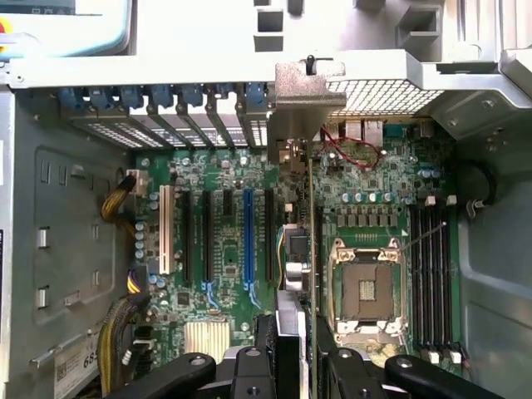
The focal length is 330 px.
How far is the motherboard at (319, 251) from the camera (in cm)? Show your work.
True size: about 31.7 cm
Endpoints: (136, 257), (456, 247)
Apparent size = sqrt((456 - 136)^2 + (257 - 247)^2) = 320 px
Distance from the camera = focal length * true size / apparent size = 330 * 31.7 / 320 = 32.7 cm
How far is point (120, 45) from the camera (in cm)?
33.0
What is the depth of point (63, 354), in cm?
22.9
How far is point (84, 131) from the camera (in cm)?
25.5
